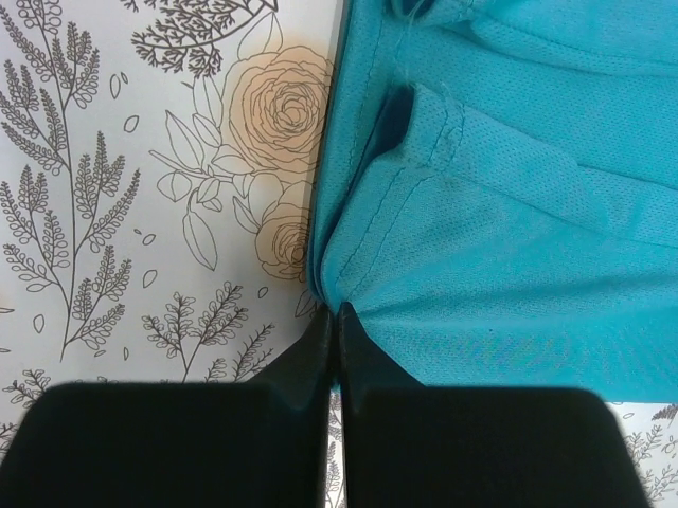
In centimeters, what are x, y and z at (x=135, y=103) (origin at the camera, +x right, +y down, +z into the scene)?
(-5.7, -4.4, 11.6)

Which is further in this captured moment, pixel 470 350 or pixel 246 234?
pixel 470 350

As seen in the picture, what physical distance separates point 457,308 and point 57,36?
0.15 meters

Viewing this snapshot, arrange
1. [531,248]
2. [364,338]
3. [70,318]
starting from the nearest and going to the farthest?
1. [364,338]
2. [70,318]
3. [531,248]

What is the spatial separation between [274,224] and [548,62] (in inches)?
4.06

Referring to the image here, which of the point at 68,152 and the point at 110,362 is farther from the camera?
the point at 110,362

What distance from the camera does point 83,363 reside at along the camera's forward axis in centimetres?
13.9

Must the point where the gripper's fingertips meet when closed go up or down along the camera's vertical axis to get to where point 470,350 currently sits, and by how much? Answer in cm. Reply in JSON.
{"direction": "down", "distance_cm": 1.9}

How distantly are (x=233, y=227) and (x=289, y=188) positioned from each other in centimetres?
2.2

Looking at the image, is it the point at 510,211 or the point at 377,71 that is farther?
the point at 510,211

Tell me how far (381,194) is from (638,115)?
0.323 feet

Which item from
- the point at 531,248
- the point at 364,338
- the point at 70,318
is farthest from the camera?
the point at 531,248

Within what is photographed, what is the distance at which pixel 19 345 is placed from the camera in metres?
0.13

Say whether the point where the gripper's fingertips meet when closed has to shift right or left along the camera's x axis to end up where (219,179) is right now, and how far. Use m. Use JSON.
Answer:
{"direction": "left", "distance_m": 0.036}

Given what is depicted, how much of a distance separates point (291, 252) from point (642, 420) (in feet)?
0.70

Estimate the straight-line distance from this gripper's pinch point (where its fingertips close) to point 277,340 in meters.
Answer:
0.02

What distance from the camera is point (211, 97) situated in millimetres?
120

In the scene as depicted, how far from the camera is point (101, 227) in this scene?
125 millimetres

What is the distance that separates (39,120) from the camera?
0.368 feet

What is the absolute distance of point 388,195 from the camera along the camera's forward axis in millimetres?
139

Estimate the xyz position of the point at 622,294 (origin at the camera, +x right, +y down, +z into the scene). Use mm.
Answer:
(119, 15, 173)

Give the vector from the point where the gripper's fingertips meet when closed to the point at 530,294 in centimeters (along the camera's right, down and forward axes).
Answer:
(7.7, -0.5, 1.6)

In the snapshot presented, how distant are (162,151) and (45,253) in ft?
0.15

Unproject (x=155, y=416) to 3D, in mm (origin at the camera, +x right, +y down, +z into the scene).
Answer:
(-14, 12, 32)

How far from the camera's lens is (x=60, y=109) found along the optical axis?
4.43 inches

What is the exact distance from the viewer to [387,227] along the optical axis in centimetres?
14.3

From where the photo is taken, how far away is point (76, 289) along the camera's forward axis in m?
0.13
